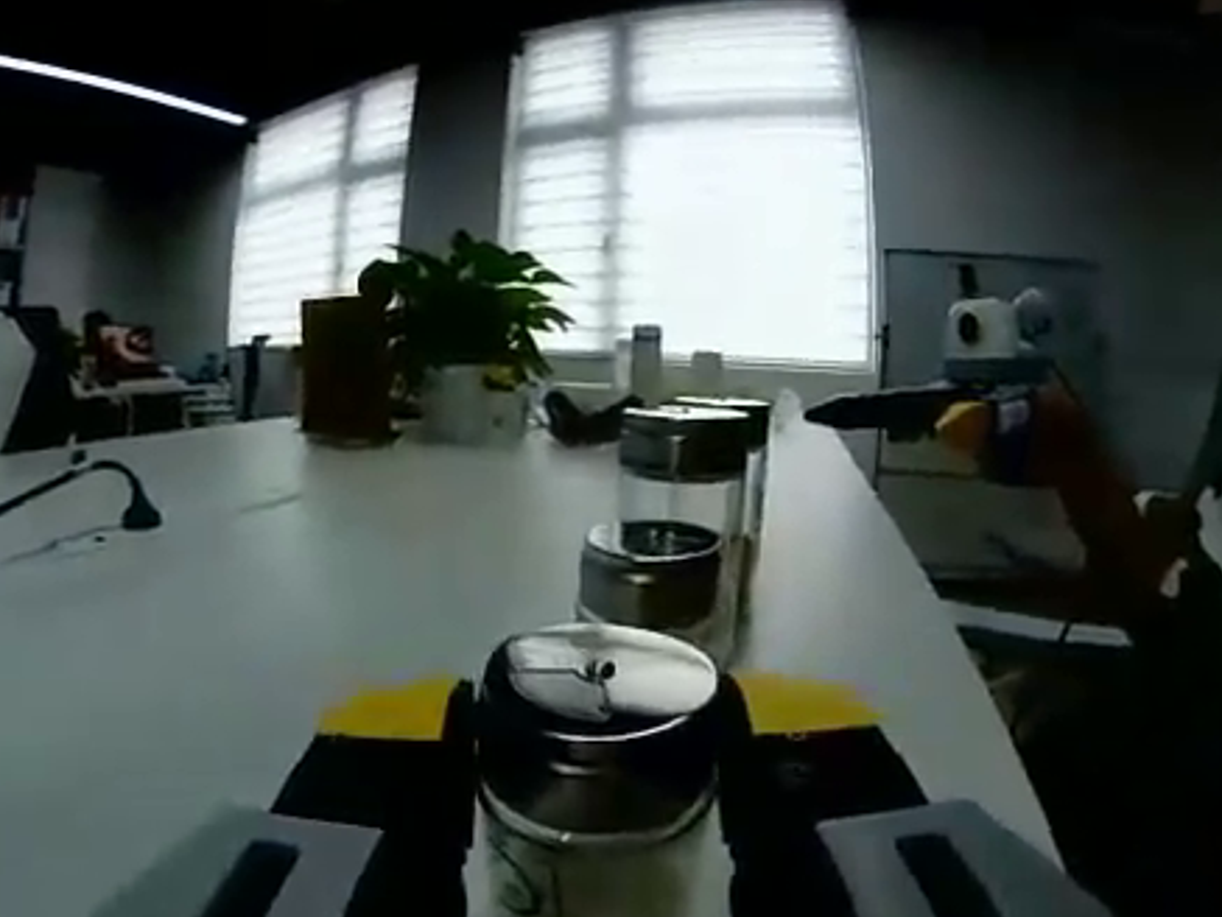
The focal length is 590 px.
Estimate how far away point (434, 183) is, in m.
2.960
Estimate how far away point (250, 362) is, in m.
1.689
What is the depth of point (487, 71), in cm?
278.4
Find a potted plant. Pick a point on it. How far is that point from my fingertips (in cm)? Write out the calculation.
Where the fingertips would meet: pixel (589, 650), depth ≈ 12.4 cm
Potted plant: pixel (465, 314), depth ≈ 97.9 cm
Forward = object depth − fingertip depth = 97.9 − 12.4 = 85.5 cm
Right of the fingertips ≈ -22.8 cm
Down from the fingertips ≈ -23.4 cm
Straight-line distance = √(forward² + right² + down²) = √(85.5² + (-22.8)² + (-23.4)²) = 91.5 cm
